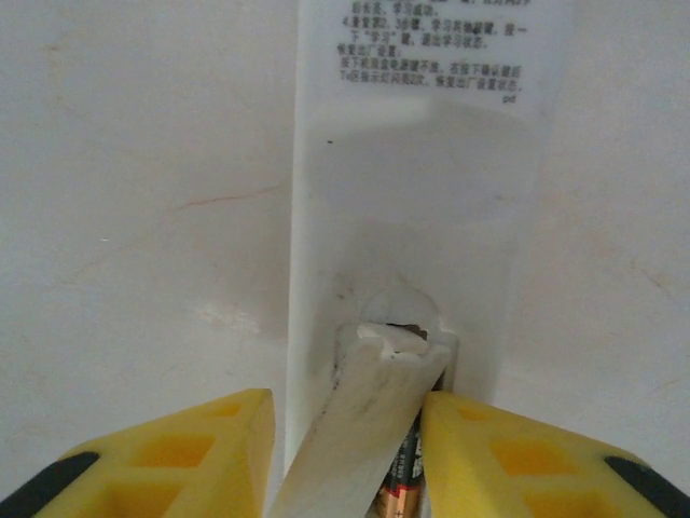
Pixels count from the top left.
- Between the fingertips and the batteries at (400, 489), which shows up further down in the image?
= the batteries at (400, 489)
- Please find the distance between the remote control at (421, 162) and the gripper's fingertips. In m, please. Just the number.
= 0.055
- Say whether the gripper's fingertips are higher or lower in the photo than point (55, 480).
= higher
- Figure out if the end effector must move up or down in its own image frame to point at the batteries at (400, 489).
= down
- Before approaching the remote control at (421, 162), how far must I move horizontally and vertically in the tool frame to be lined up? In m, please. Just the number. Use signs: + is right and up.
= 0.013, 0.053
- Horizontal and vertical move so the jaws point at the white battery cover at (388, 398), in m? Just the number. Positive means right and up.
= 0.008, 0.008
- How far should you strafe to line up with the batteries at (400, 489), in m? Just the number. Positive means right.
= 0.012
